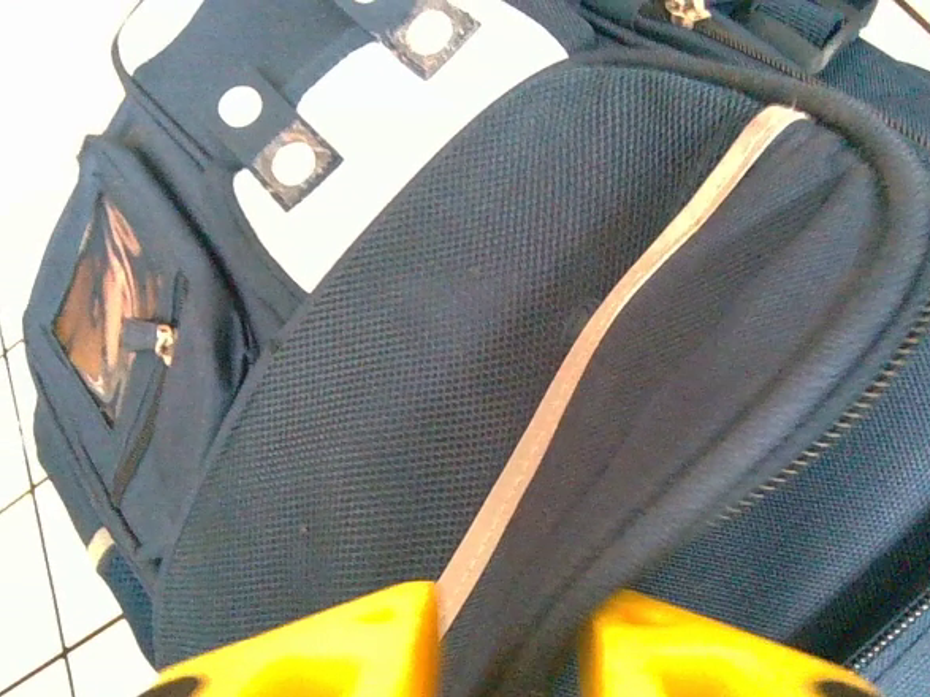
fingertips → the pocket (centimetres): 27.1
